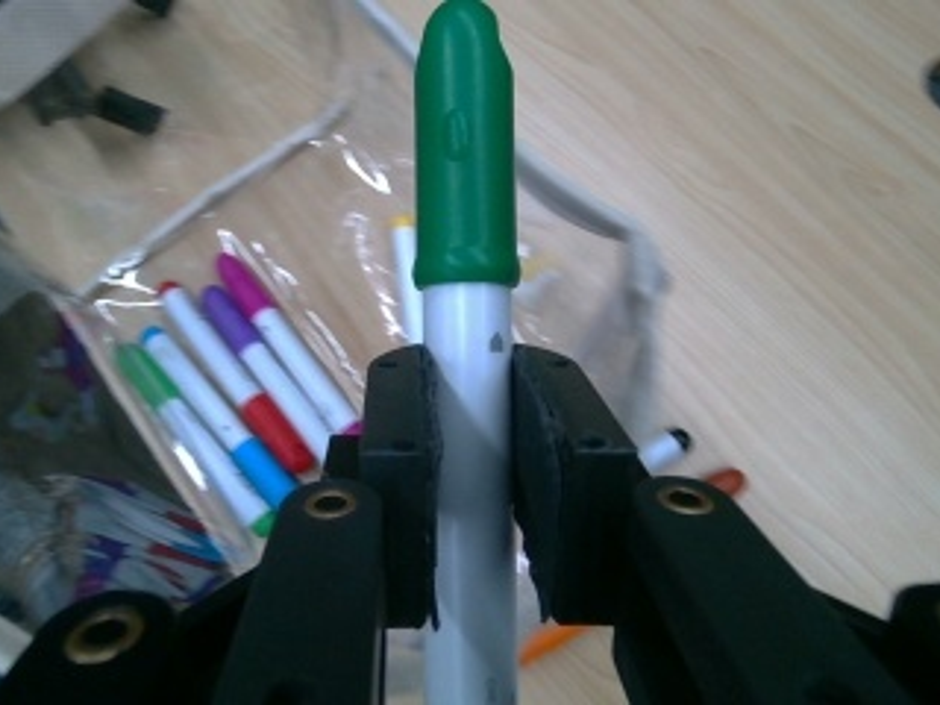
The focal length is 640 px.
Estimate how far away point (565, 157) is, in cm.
38.7
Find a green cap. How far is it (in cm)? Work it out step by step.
Pixel: (462, 77)
Opposite edges: (418, 143), (512, 143)
Size in pixels = 512 - 418 = 94 px
True size ~ 1.6 cm
Depth = focal length * true size / size in pixels = 640 * 1.6 / 94 = 10.9 cm
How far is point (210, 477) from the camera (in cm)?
32.9
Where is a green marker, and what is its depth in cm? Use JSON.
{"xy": [218, 477], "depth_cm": 32.6}
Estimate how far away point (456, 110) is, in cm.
10.6
